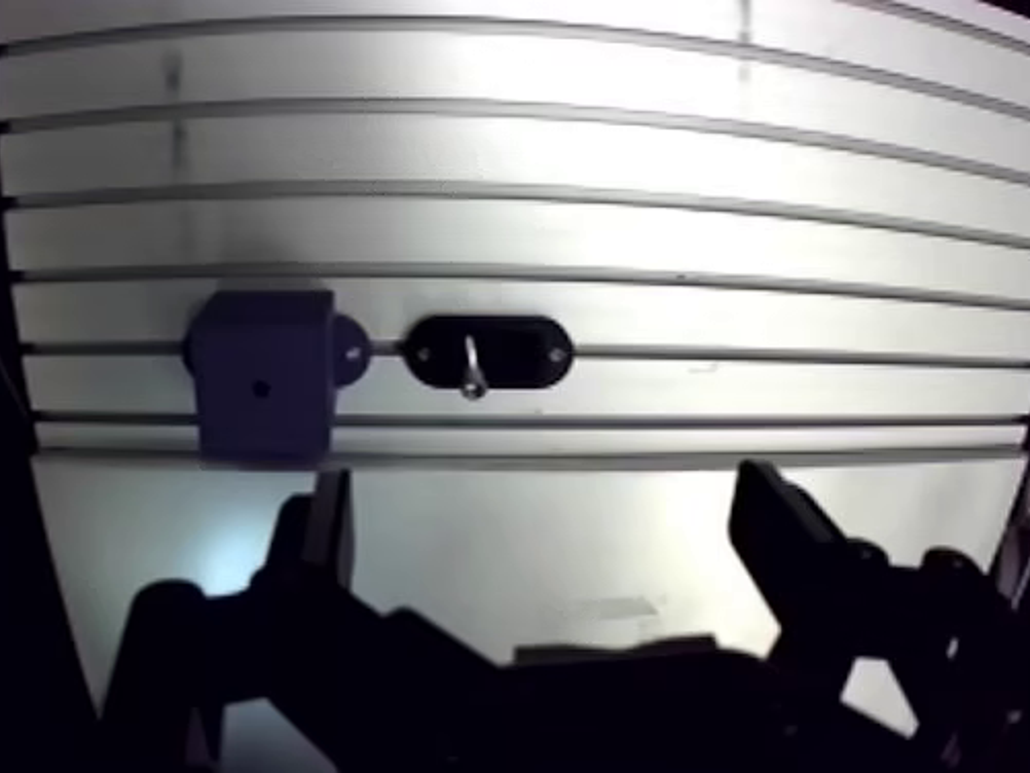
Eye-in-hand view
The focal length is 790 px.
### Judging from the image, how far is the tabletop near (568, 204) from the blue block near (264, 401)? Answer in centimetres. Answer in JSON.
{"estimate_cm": 21.4}

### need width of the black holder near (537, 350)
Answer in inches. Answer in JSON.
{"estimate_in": 1.7}

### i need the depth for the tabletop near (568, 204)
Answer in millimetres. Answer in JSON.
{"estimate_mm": 460}

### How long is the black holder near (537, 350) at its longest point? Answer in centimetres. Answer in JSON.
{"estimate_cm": 10.8}

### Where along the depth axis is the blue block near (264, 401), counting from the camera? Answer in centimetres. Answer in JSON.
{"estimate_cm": 43.1}

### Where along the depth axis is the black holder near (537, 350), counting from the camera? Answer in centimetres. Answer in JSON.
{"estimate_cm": 47.8}

